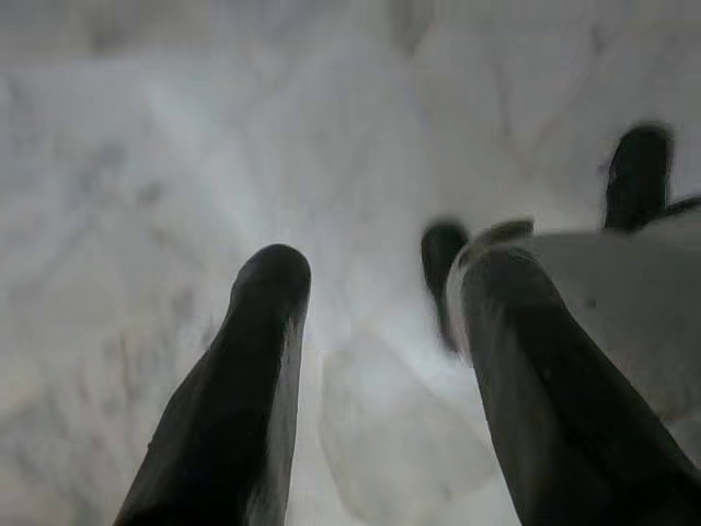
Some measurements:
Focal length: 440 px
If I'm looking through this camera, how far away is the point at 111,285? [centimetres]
60.2
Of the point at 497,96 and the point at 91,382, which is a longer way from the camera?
point at 91,382
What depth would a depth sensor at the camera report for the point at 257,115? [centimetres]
55.6
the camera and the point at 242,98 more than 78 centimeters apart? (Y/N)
N.
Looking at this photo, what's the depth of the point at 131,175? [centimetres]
57.6
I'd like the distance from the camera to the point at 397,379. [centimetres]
61.2
